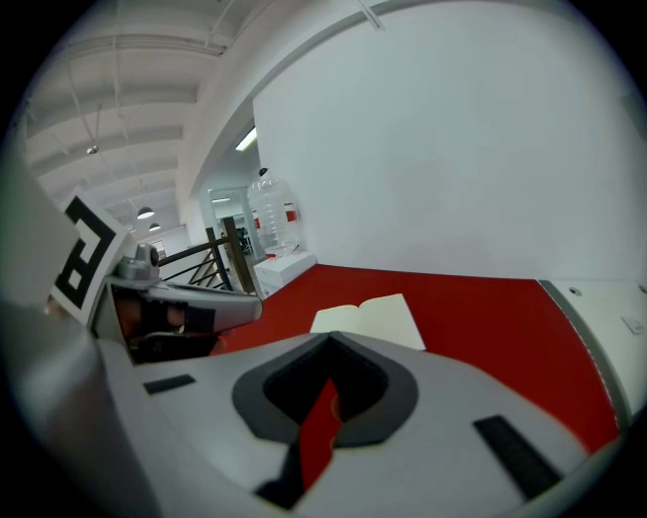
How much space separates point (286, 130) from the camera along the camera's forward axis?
781 millimetres

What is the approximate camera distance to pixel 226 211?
4406 millimetres

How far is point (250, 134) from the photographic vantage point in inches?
102.13

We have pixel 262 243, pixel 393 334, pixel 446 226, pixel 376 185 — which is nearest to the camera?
pixel 393 334

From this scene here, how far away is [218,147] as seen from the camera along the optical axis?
148.1 cm

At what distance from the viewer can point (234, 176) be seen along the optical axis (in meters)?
4.048

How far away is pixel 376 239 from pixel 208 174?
3.252 metres

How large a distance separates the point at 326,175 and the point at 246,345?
0.825 meters

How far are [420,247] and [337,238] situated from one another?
1.398ft

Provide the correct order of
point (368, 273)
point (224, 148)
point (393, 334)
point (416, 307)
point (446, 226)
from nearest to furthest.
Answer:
point (393, 334), point (416, 307), point (446, 226), point (368, 273), point (224, 148)

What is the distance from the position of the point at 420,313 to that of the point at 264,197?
88.3 cm

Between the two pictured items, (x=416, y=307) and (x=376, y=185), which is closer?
(x=416, y=307)

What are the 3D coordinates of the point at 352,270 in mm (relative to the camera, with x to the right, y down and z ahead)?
(137, 71, 807)

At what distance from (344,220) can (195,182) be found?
336.8 centimetres

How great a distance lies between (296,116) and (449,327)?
1.209 metres

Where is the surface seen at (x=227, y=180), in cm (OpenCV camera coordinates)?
(-304.2, -236.5, 393.9)

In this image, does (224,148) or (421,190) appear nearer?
(421,190)

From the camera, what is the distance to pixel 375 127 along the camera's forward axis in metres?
0.525

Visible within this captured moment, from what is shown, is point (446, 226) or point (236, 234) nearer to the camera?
point (446, 226)

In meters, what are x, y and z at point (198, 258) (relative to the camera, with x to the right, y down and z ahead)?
(-2.585, 0.024, 2.556)

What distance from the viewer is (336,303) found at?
0.561 metres

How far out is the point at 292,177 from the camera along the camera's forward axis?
88.2cm

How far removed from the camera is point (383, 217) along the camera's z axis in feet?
2.141
